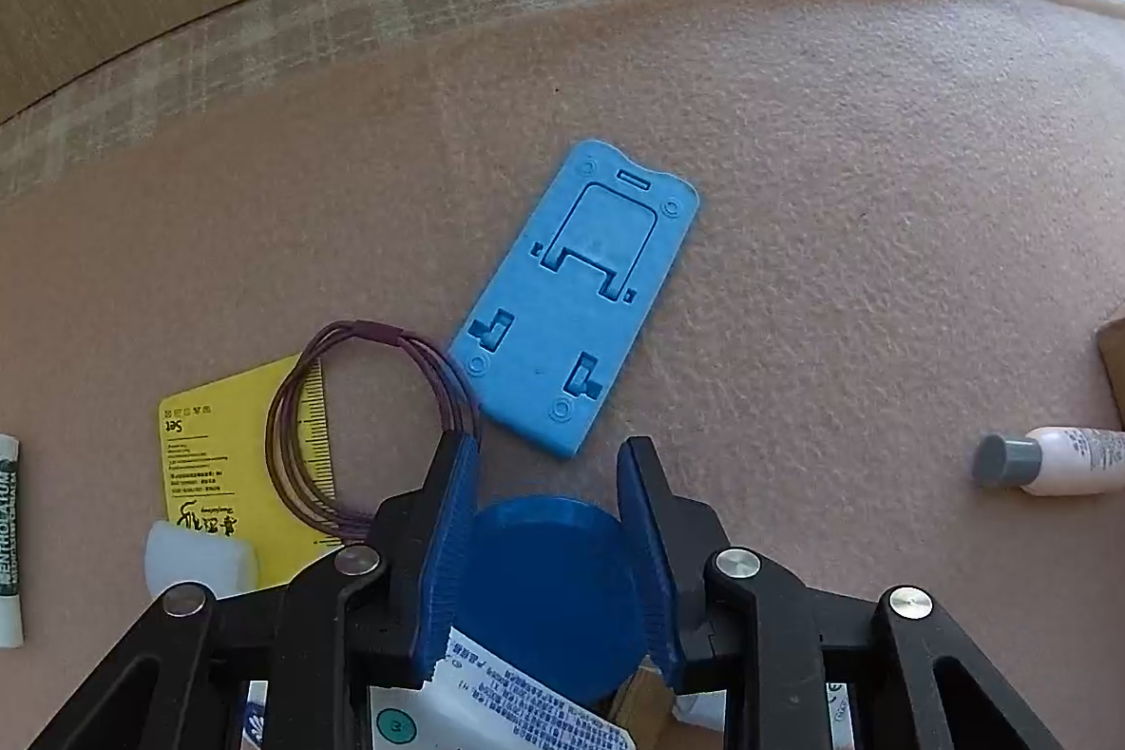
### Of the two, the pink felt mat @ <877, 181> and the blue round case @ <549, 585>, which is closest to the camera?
The blue round case.

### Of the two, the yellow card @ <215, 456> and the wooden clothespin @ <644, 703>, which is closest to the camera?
The wooden clothespin.

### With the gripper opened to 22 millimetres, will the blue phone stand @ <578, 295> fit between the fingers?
No.

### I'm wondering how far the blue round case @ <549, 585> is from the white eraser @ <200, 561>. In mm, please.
Approximately 82 millimetres.

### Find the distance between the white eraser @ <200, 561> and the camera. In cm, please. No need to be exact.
Approximately 11 centimetres.

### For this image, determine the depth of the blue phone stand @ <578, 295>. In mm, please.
Approximately 138 millimetres.

